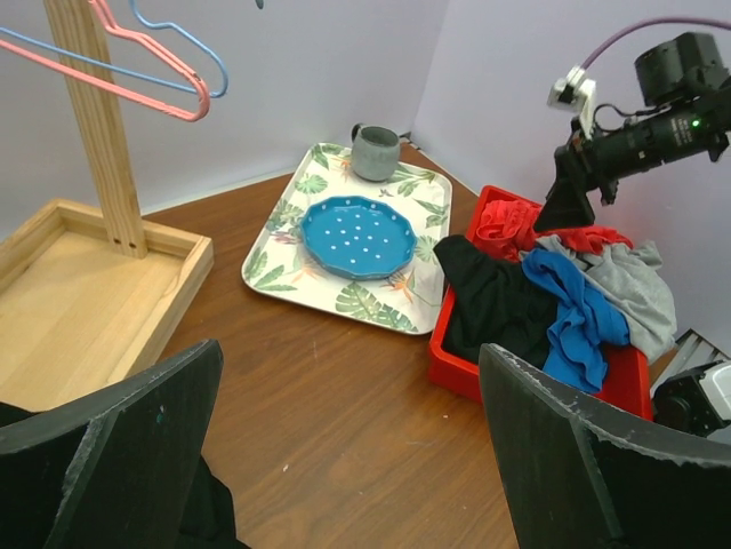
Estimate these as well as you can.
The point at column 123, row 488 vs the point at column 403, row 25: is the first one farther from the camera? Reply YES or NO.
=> NO
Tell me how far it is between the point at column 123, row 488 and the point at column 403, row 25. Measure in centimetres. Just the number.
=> 96.9
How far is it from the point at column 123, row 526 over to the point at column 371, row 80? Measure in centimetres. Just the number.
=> 95.3
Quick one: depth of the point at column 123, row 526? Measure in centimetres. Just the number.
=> 9.0
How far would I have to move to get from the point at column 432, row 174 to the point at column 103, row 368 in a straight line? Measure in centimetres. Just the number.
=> 70.2
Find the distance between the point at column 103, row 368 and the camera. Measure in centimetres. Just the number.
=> 52.4
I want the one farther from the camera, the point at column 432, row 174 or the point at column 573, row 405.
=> point at column 432, row 174
